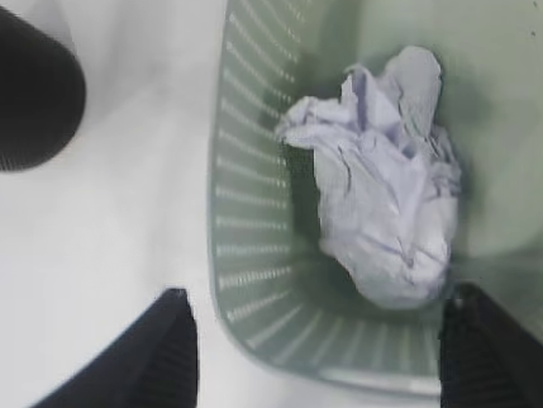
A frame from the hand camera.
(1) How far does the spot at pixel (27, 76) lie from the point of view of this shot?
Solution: ~29.2 cm
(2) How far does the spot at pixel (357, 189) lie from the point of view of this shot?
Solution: ~25.9 cm
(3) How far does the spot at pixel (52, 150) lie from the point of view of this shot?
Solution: ~33.2 cm
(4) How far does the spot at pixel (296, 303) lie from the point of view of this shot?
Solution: ~28.2 cm
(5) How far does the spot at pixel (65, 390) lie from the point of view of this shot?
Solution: ~8.6 cm
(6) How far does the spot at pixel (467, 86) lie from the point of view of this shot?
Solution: ~29.3 cm
